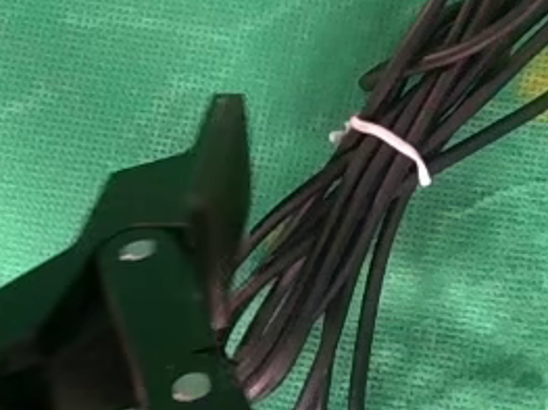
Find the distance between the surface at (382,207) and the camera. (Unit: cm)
17.2 cm
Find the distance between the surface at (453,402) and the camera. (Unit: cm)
18.9 cm
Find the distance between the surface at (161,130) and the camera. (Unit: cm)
20.0 cm
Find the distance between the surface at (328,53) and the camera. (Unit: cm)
19.3 cm
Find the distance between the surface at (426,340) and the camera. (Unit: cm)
18.8 cm
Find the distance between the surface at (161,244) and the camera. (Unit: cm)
11.7 cm
